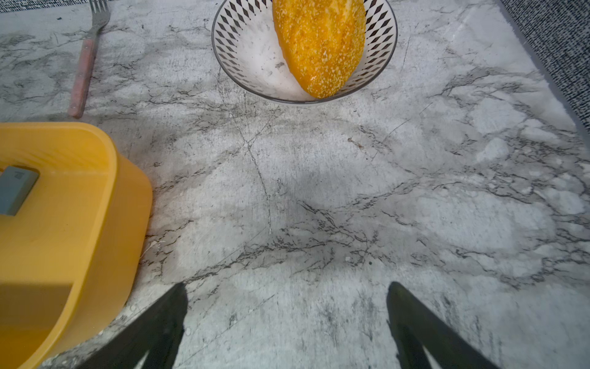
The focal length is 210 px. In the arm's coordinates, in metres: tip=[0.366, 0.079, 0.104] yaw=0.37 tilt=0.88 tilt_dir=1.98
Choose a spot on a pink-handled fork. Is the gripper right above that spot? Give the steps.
Pink-handled fork: pixel (81, 73)
Spot straight below the gripper: (292, 288)
Gap right in the picture ~ -0.280 m
Gap up in the picture ~ 0.234 m
Picture right, in the arm's axes = (cos(yaw), sin(yaw)) = (cos(0.37), sin(0.37)) = (0.932, 0.362)
Picture up, in the arm's axes = (-sin(yaw), cos(yaw)) = (-0.362, 0.932)
Move = gap right * picture right + gap up * picture up = -0.280 * (0.932, 0.362) + 0.234 * (-0.362, 0.932) = (-0.346, 0.117) m
Goal = tip + move = (0.366, 0.079) + (-0.346, 0.117) = (0.020, 0.196) m
Distance to move = sqrt((-0.346)**2 + 0.117**2) = 0.365 m
Lined up (within 0.02 m)? 0.365 >= 0.02, so no
